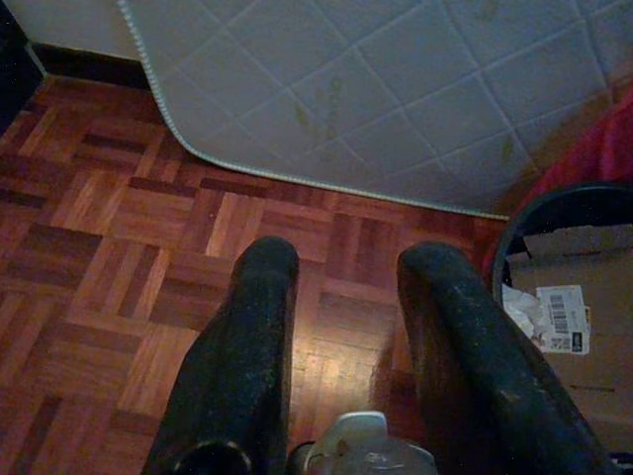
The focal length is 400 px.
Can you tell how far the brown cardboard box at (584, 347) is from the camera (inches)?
17.5 in
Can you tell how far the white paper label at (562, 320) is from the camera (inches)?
18.5 in
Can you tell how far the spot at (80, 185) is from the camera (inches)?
27.0 in
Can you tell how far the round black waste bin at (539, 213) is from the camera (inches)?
16.2 in
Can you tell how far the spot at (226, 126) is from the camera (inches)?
24.0 in
